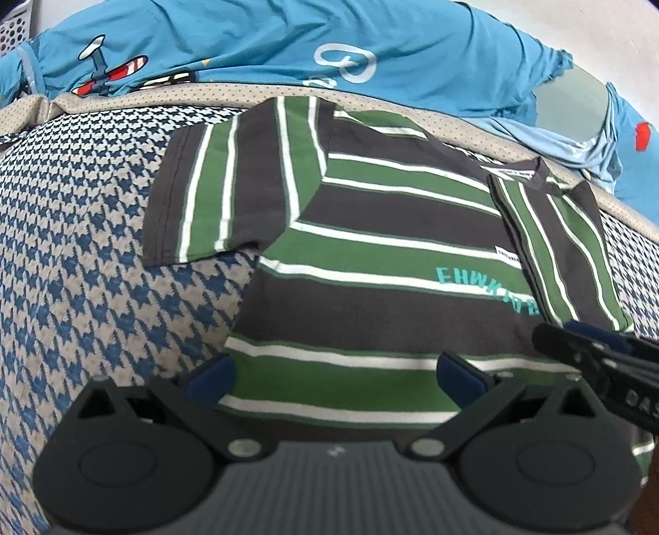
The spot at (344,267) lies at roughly 7.7 in from the camera.
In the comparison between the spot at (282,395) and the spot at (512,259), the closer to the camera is the spot at (282,395).
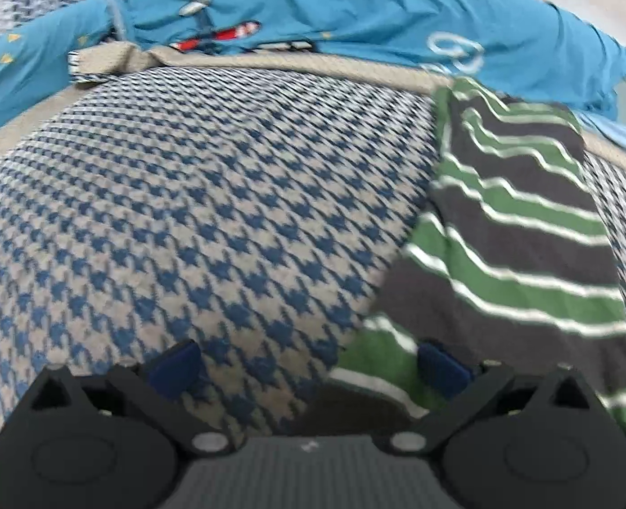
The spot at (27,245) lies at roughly 7.6 in from the camera.
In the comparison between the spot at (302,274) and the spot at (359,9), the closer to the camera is the spot at (302,274).
